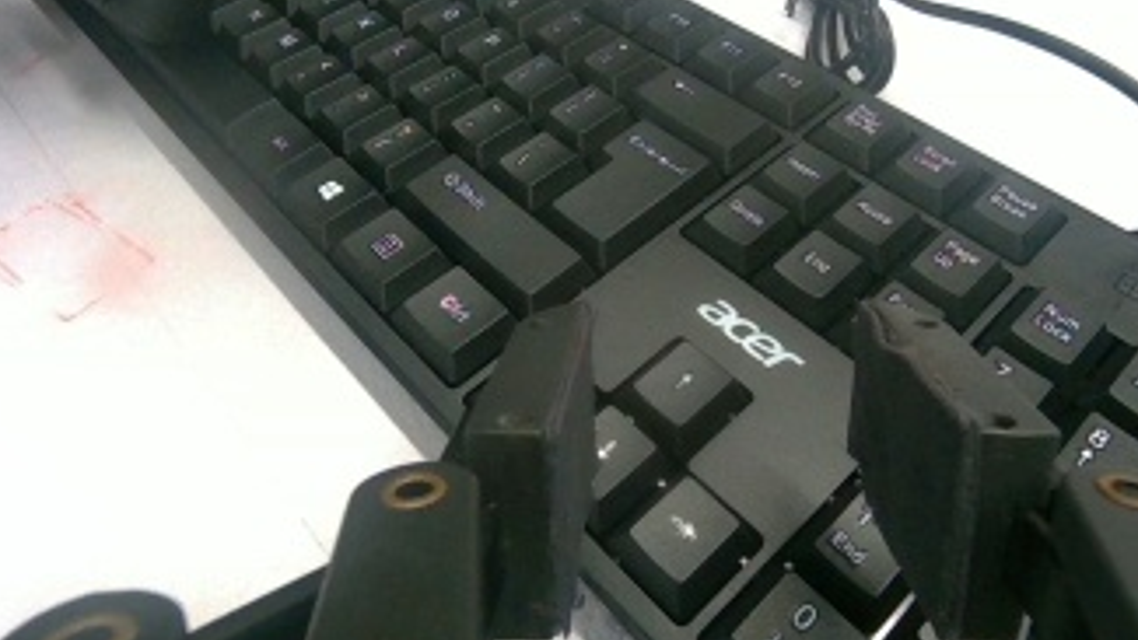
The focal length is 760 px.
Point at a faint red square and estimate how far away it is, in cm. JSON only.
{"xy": [54, 253], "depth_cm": 18.7}
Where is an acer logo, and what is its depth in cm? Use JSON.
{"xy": [758, 344], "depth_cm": 14.4}
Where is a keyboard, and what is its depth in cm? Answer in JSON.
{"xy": [505, 138], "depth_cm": 17.8}
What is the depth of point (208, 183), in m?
0.198
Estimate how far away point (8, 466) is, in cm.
15.1
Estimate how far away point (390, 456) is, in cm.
15.1
